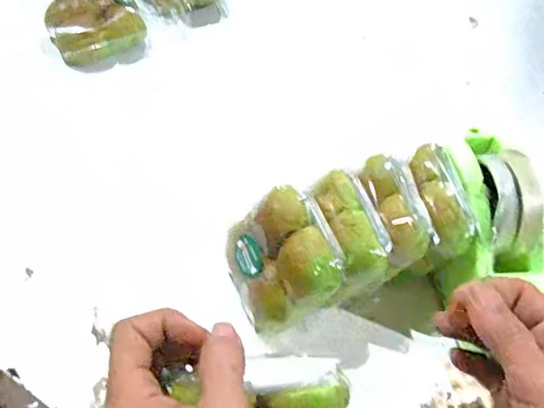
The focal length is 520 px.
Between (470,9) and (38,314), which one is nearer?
(38,314)

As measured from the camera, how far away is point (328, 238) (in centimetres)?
40.8

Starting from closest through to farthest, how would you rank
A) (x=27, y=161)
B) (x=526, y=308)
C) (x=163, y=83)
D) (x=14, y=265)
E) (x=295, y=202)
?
1. (x=526, y=308)
2. (x=295, y=202)
3. (x=14, y=265)
4. (x=27, y=161)
5. (x=163, y=83)

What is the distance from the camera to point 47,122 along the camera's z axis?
0.597 metres

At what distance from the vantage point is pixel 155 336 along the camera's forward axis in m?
0.256

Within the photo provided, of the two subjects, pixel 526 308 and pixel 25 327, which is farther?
pixel 25 327

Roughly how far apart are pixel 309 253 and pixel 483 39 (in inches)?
20.26

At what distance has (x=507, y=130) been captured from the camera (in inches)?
25.60

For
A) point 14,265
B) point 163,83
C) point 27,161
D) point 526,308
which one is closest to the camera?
point 526,308

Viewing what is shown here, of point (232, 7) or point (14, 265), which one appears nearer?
point (14, 265)

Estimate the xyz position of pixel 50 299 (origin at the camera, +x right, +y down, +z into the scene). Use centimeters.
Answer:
(-19.5, 8.4, 45.2)

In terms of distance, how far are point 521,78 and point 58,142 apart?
0.605 metres

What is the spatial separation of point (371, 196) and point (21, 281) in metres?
0.317

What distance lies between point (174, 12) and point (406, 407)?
539 millimetres

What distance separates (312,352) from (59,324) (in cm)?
21.8

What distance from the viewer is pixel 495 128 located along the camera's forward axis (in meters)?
0.651

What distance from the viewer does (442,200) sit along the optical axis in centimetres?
44.0

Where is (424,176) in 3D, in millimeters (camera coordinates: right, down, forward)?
(132, -24, 453)

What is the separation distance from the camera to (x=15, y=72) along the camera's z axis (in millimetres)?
633

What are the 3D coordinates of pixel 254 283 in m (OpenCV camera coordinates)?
(-0.015, 0.067, 0.433)

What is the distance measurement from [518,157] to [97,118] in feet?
1.480

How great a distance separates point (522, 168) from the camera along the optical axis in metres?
0.433

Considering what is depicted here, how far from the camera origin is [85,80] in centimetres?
63.0
